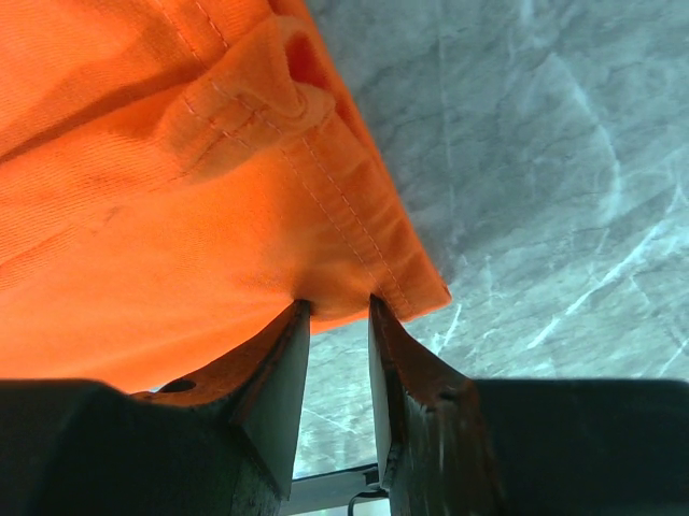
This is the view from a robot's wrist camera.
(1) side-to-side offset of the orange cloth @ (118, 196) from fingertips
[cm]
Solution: From here, 3.8 cm to the left.
